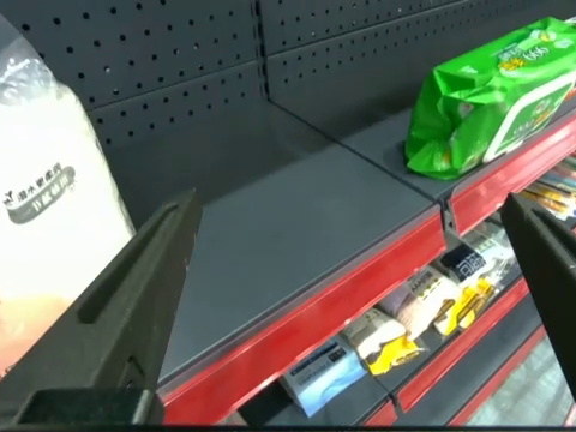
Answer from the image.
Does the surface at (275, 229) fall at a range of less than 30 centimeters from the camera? No.
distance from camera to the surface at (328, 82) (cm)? The camera sees the surface at (328, 82) at a depth of 59 centimeters.
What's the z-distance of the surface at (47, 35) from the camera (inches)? The depth of the surface at (47, 35) is 16 inches.
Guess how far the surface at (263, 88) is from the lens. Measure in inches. Looking through the camera, the surface at (263, 88) is about 22 inches away.
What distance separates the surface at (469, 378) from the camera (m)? From the viewpoint of this photo, the surface at (469, 378) is 1.00 meters away.
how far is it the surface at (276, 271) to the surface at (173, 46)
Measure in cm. The vector from the surface at (276, 271) to the surface at (173, 46) has a length of 31 centimeters.
